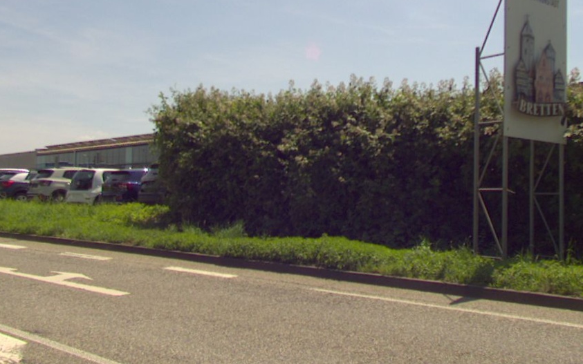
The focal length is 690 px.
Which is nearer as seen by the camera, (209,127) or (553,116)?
(553,116)

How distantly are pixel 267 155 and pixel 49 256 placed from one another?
4.69 meters

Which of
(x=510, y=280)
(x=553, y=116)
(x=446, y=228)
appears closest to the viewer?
(x=510, y=280)

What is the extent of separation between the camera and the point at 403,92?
1337cm

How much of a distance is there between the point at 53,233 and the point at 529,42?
10.4 metres

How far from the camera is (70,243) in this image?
14134 millimetres

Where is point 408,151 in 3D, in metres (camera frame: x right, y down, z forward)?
(2.05, -0.52, 12.22)

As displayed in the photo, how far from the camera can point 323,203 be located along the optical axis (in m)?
12.8

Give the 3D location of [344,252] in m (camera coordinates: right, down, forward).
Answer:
(0.75, 0.97, 9.81)

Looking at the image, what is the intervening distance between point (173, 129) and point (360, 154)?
5593 millimetres

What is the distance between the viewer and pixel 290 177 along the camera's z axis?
1413 centimetres

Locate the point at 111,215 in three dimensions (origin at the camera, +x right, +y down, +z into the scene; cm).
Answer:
(-492, 88, 1873)

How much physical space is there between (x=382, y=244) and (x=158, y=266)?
381cm

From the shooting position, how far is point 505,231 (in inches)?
459

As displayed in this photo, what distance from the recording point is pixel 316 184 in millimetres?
13031

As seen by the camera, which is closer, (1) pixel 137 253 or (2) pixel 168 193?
(1) pixel 137 253

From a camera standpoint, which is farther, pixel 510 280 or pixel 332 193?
pixel 332 193

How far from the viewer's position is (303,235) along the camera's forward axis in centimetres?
1298

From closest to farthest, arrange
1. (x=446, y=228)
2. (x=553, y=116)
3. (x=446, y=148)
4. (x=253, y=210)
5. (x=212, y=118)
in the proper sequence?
(x=553, y=116) → (x=446, y=148) → (x=446, y=228) → (x=253, y=210) → (x=212, y=118)

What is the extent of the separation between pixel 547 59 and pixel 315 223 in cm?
497

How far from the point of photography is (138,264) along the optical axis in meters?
11.9

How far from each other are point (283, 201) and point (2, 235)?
23.4ft

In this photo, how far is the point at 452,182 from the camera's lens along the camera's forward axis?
476 inches
